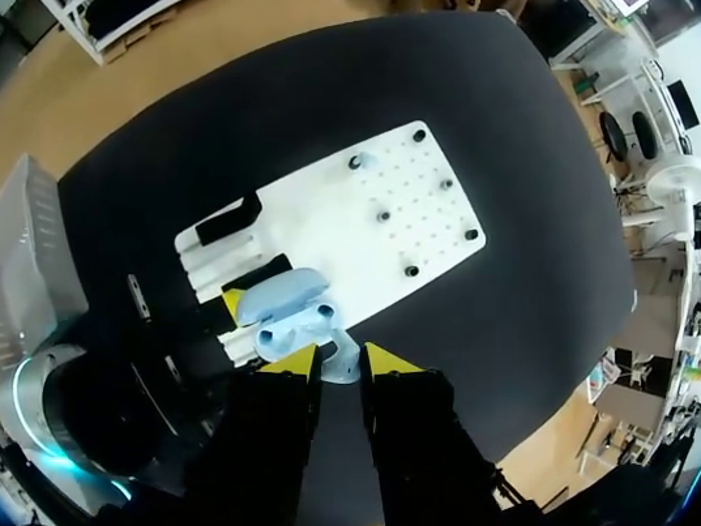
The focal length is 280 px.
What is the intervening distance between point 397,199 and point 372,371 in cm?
21.2

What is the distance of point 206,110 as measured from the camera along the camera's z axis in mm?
250

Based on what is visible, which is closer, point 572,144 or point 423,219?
point 423,219

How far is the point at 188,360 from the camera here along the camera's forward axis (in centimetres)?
24.2

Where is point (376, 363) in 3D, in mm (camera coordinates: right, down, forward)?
(9, 36, 95)

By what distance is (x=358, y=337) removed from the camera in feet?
0.89

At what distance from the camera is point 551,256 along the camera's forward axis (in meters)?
0.31

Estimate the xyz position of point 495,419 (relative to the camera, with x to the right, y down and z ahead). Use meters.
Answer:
(0.196, 0.218, 0.297)

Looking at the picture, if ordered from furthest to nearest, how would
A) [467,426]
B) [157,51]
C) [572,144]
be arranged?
[157,51] > [572,144] > [467,426]

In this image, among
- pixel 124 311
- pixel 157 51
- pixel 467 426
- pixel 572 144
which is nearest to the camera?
pixel 124 311

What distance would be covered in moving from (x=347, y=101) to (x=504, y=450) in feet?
1.74

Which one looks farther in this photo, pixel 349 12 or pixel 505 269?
pixel 349 12

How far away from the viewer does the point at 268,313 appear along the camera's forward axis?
5.03 inches

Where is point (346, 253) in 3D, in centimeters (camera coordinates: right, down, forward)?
(-0.4, -0.9, 26.3)

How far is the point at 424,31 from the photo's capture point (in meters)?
0.29

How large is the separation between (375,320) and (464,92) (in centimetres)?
31.2

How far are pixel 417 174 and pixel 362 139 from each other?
70 millimetres

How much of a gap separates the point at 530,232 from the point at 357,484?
0.39 metres

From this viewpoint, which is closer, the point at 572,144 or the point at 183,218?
the point at 183,218

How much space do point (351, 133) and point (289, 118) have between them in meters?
0.07

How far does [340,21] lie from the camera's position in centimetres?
103.9

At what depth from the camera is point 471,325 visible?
289mm

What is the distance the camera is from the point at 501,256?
0.30m
